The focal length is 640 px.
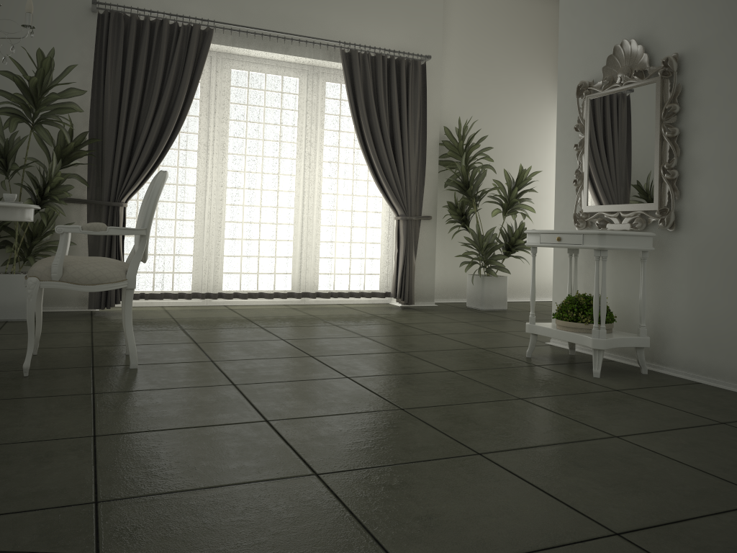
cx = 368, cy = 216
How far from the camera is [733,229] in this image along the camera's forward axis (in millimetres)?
3318

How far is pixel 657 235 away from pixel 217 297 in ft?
12.6

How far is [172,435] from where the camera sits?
7.37 feet

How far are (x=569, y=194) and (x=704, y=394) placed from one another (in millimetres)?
1698

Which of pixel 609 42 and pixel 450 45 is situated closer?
pixel 609 42

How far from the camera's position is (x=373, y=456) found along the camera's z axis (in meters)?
2.10

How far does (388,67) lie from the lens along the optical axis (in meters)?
6.58

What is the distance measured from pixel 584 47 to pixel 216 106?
3.30 meters

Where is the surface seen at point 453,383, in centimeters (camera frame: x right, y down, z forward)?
(43, 84, 321)

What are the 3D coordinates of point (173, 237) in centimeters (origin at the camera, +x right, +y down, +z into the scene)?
(-178, 19, 582)

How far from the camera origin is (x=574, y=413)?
2.72 m

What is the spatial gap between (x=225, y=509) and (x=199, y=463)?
0.36 metres

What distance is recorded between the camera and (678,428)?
8.34 ft

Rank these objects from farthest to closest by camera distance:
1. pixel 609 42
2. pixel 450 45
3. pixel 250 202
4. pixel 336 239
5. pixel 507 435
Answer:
1. pixel 450 45
2. pixel 336 239
3. pixel 250 202
4. pixel 609 42
5. pixel 507 435

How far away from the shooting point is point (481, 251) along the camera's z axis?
6576mm

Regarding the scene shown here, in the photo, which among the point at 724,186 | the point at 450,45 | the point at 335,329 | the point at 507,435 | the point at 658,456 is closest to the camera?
the point at 658,456

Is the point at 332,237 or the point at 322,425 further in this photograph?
the point at 332,237

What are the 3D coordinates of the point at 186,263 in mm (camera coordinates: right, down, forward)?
(-1681, 431, 5853)

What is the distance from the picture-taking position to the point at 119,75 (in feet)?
17.9

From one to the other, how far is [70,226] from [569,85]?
336cm

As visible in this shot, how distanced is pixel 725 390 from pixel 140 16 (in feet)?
17.4

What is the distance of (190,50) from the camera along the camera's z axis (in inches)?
224

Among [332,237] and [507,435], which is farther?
[332,237]
